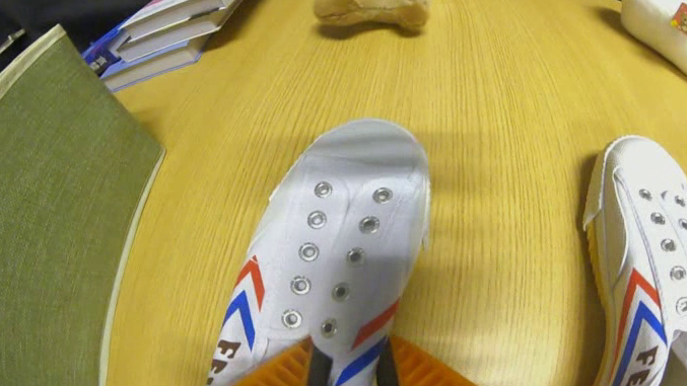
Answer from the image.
Operator: please estimate depth for the white canvas shoe at [337, 239]
In cm, please.
Robot: ~14.8 cm
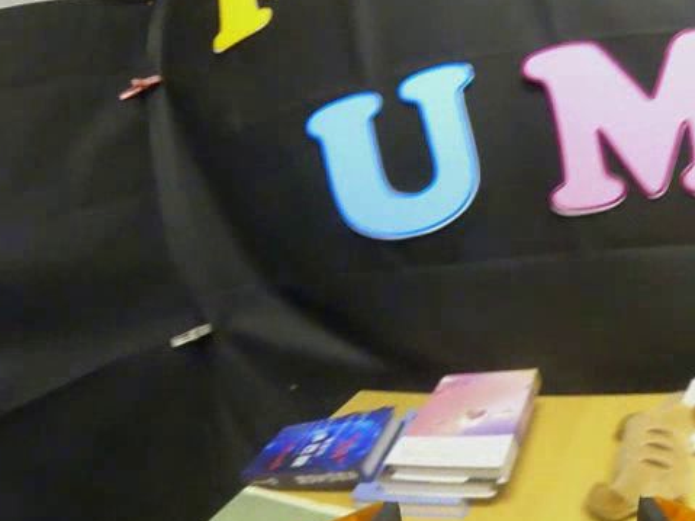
Operator: please estimate depth for the point at [269, 3]
In cm, please.
Robot: ~97.2 cm
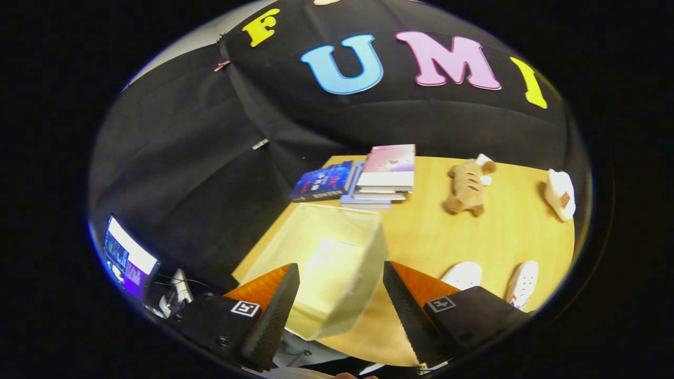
Operator: please estimate depth for the cream storage box at [329, 262]
In cm, please.
Robot: ~42.2 cm
